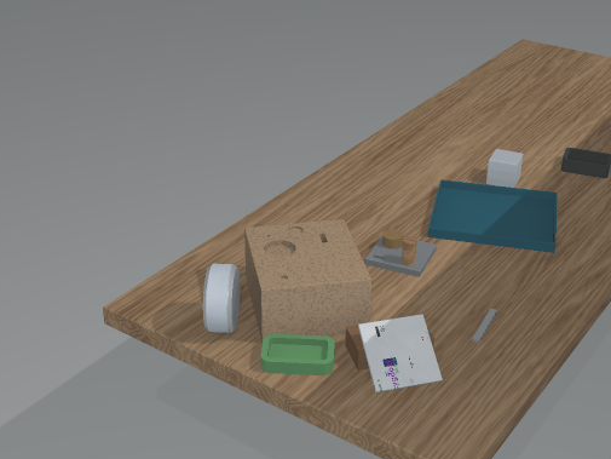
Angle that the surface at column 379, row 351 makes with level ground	33°
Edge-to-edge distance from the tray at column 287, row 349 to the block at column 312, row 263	0.5 centimetres
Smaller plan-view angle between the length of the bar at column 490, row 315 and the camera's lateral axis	63°
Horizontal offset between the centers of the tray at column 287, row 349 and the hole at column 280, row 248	13.0 centimetres
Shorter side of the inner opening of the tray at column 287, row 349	3.9 centimetres
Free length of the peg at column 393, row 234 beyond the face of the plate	1.6 centimetres
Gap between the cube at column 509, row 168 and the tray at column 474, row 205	2.3 centimetres
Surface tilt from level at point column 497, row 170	90°
